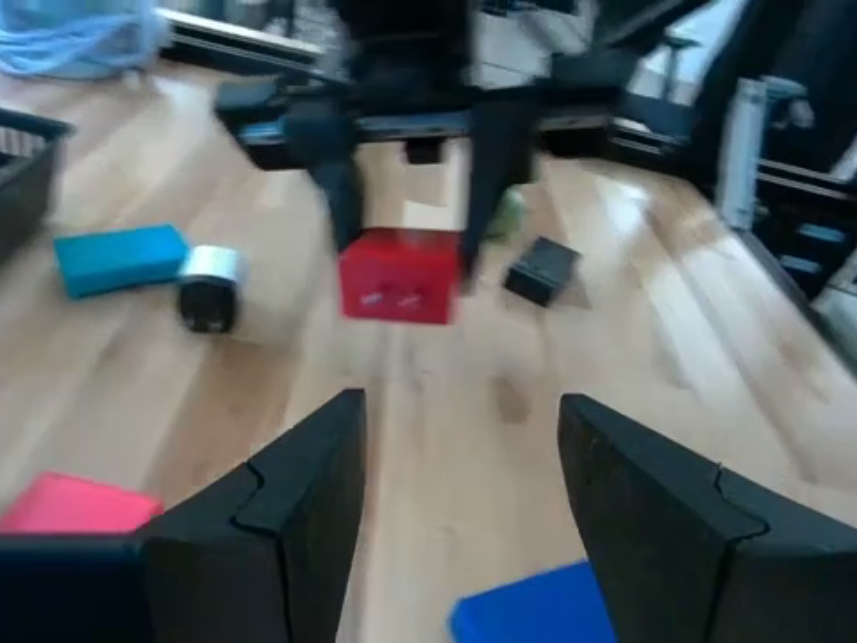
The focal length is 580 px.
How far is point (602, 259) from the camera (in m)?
0.45
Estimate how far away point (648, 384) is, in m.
0.34
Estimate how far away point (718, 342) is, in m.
0.39
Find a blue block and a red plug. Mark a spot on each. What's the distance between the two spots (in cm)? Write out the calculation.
Blue block: pixel (118, 259), depth: about 29.5 cm
Red plug: pixel (400, 261), depth: about 21.3 cm
Offset in the image plane: about 14.6 cm
Depth offset = 29.5 - 21.3 = 8.2 cm
Straight-line distance = sqrt(offset in the image plane^2 + depth offset^2) = sqrt(14.6^2 + 8.2^2) = 16.7 cm
